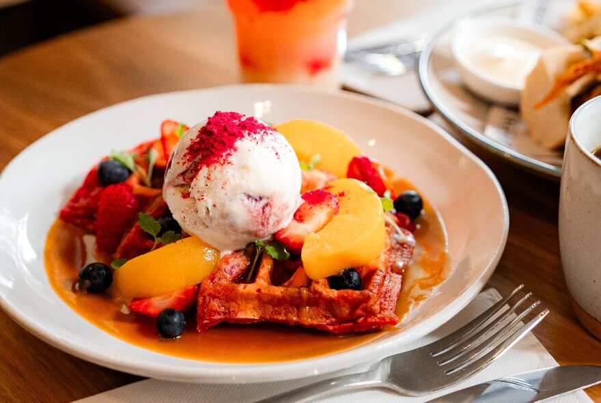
Query: farther from camera: the small white bowl or the scoop of ice cream?
Options: the small white bowl | the scoop of ice cream
Result: the small white bowl
Query: Depth estimate for the waffle located at 303,292, please.
Options: 41.0 cm | 21.6 cm | 77.9 cm
Result: 41.0 cm
Query: How much distance lies between the scoop of ice cream located at 232,180 and the sliced strawberry located at 165,302, point to point?
Options: 6.6 cm | 1.4 cm | 3.1 cm | 14.0 cm
Result: 6.6 cm
Query: Give the depth of the peach slice located at 166,269 relative to the camera.
Options: 42.6 cm | 68.3 cm
Result: 42.6 cm
Query: what depth is the sliced strawberry located at 165,302 at
Options: 42.0 cm | 83.5 cm
Result: 42.0 cm
Query: Estimate how far from the lens point 584,228 is.
Options: 39.8 cm | 69.7 cm | 22.7 cm | 13.0 cm
Result: 39.8 cm
